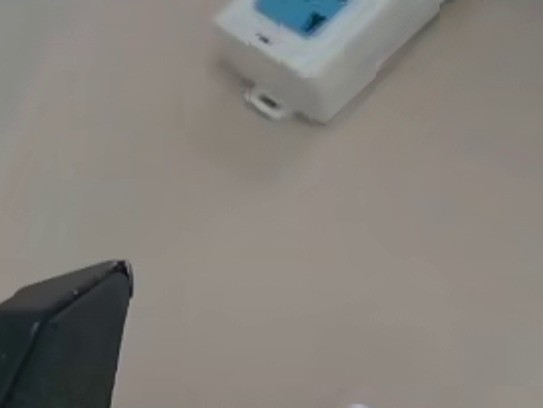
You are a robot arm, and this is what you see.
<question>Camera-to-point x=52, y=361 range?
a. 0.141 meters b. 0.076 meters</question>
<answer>b. 0.076 meters</answer>
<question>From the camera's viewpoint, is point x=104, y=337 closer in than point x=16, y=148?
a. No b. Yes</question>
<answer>b. Yes</answer>
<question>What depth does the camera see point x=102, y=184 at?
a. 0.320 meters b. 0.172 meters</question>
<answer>a. 0.320 meters</answer>
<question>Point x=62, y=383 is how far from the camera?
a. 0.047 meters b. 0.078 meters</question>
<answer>b. 0.078 meters</answer>
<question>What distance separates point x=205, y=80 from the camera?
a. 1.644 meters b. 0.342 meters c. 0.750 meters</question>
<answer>b. 0.342 meters</answer>
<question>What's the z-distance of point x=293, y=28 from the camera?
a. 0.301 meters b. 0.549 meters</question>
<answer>a. 0.301 meters</answer>
